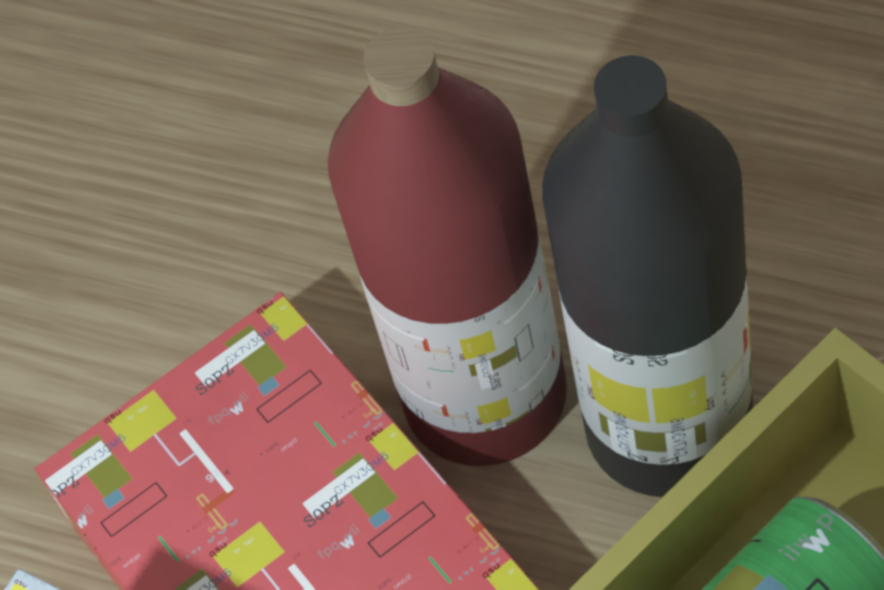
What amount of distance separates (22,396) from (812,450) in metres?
0.426

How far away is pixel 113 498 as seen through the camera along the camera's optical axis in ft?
4.067

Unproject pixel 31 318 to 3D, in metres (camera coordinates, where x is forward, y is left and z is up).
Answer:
(1.368, 0.227, -0.013)

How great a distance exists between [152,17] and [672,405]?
454 mm

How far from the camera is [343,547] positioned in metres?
1.210

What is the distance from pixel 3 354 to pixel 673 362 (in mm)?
412

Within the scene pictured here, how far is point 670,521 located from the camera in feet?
3.862

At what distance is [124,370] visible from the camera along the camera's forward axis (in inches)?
52.93

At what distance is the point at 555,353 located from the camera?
1.252 m

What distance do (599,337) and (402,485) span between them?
0.488 ft

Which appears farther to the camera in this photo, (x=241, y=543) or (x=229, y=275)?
(x=229, y=275)

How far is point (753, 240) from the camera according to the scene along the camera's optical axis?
1.333m

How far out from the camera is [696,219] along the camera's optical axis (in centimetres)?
105.7

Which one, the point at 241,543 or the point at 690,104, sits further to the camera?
the point at 690,104

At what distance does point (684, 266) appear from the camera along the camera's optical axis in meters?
1.067

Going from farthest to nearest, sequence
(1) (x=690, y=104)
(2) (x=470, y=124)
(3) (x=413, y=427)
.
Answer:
(1) (x=690, y=104), (3) (x=413, y=427), (2) (x=470, y=124)

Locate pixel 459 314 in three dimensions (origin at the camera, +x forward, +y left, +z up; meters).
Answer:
(1.147, -0.008, -0.009)

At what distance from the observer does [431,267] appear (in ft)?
3.636

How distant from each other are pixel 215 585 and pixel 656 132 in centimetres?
34.2

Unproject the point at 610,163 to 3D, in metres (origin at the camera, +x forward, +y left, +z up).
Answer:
(1.040, -0.071, 0.055)

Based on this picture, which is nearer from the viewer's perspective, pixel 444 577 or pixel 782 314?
pixel 444 577

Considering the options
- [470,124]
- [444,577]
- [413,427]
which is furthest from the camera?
[413,427]

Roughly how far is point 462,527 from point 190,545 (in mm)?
136
